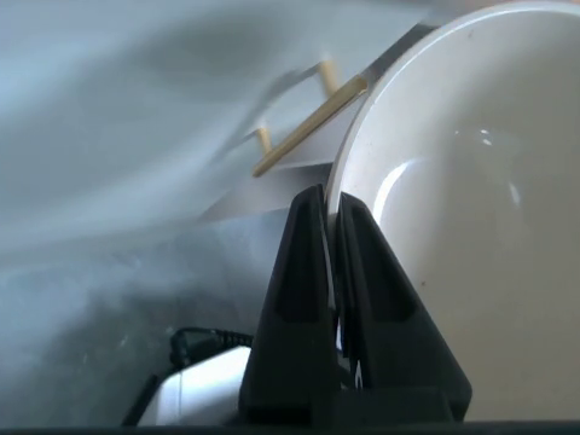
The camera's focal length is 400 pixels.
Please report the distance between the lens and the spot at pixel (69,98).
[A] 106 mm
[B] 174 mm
B
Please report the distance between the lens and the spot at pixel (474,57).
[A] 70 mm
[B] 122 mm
B
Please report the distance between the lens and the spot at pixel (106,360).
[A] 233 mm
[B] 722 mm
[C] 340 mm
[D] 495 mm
B
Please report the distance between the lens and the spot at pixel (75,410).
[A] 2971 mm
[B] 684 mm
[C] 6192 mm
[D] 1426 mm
B
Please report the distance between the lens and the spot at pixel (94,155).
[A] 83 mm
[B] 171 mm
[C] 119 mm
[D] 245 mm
D
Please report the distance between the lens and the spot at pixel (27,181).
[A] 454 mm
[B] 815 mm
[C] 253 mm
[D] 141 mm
C
